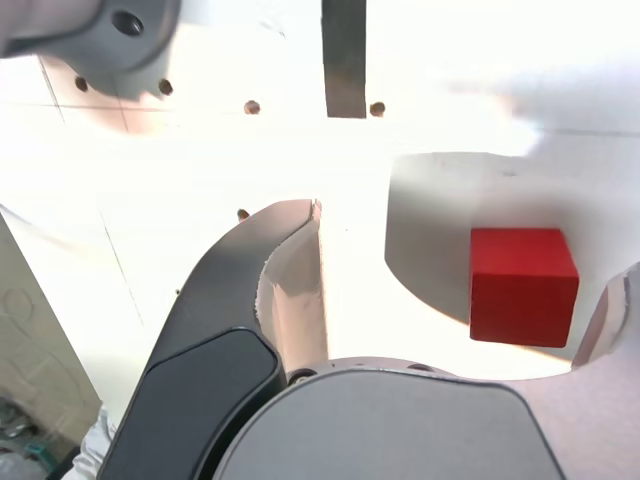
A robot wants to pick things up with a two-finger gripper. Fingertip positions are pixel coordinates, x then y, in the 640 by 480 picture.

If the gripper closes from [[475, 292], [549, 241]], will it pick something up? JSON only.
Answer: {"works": false, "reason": "too_narrow"}

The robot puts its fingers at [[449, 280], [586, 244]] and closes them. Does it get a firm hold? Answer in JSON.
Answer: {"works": true}

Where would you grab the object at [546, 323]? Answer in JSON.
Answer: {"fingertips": [[446, 269], [588, 277]]}

